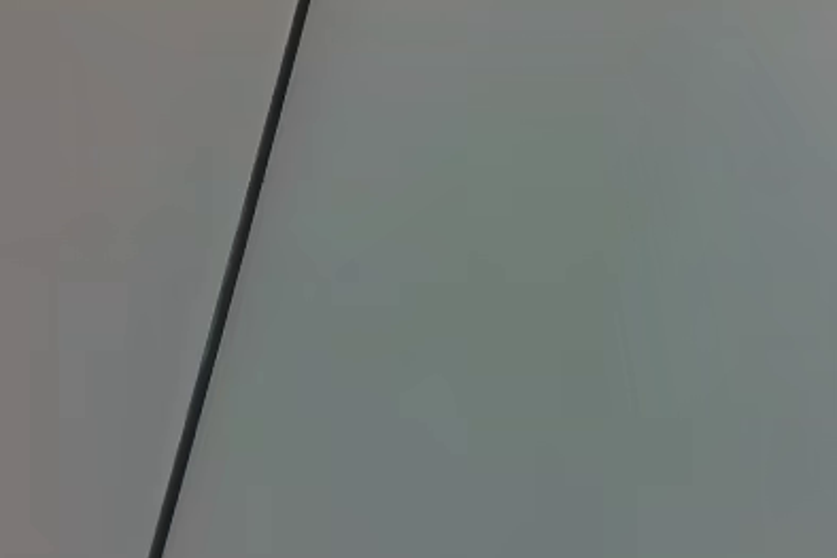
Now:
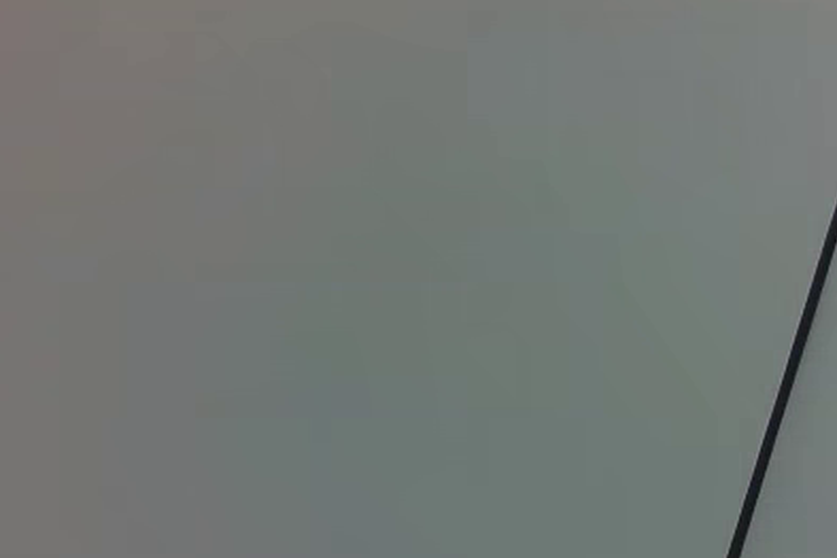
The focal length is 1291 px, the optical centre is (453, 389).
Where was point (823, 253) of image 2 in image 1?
out of view
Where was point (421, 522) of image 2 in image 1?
out of view
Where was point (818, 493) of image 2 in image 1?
[338, 90]
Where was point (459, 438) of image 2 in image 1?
out of view
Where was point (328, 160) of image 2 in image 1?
out of view
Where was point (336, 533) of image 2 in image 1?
out of view
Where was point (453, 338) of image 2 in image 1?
out of view
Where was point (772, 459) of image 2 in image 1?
[292, 58]
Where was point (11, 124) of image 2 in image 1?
out of view
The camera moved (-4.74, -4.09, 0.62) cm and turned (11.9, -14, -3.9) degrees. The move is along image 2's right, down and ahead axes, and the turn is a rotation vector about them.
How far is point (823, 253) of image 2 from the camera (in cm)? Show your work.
In image 1: out of view, so can't triangulate
Estimated depth ≈ 45.0 cm
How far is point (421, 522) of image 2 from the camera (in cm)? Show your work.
In image 1: out of view, so can't triangulate
Estimated depth ≈ 42.8 cm
